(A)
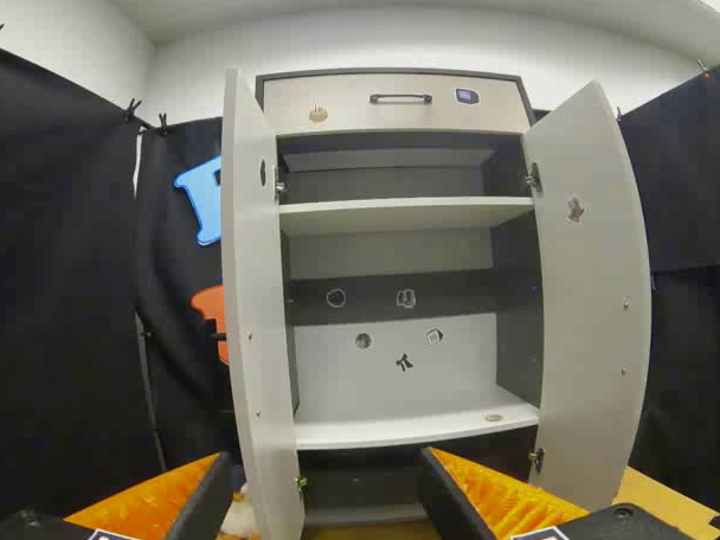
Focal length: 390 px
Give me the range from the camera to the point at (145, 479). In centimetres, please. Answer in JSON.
{"value_cm": 87.1}

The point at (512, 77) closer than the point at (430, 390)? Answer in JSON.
{"value": true}

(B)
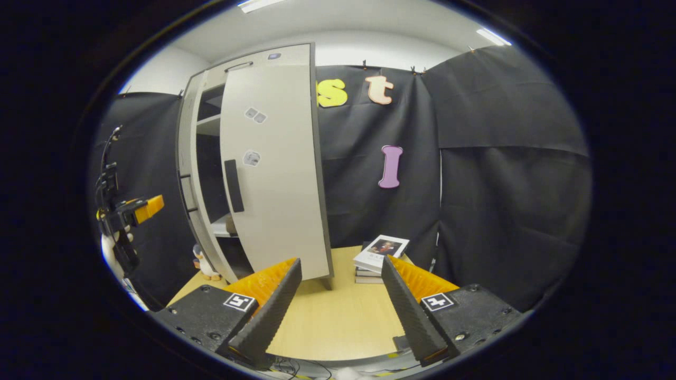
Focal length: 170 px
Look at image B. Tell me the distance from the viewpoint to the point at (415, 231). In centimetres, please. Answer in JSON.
{"value_cm": 106.1}

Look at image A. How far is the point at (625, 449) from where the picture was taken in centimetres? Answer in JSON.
{"value_cm": 34.6}

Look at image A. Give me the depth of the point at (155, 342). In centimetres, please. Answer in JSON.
{"value_cm": 104.7}

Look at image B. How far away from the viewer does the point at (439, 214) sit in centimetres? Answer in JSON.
{"value_cm": 102.0}

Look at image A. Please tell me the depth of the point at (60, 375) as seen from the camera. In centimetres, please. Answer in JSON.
{"value_cm": 66.7}

